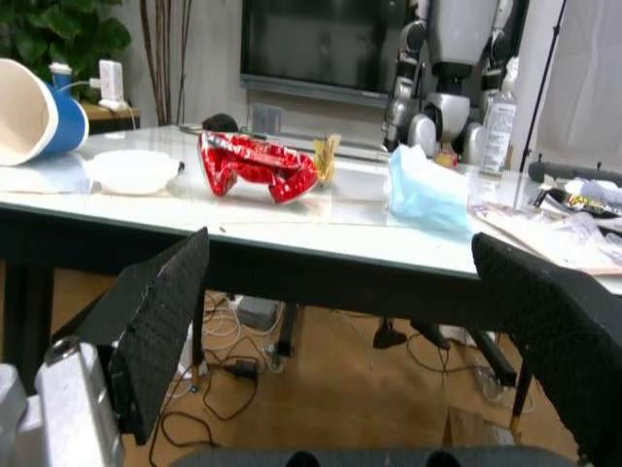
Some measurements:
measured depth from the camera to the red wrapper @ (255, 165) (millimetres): 331
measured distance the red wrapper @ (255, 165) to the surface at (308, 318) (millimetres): 1450
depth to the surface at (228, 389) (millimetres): 1256
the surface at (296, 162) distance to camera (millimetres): 336
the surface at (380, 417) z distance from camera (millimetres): 1237
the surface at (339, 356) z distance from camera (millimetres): 1507
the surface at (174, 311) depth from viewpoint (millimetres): 95
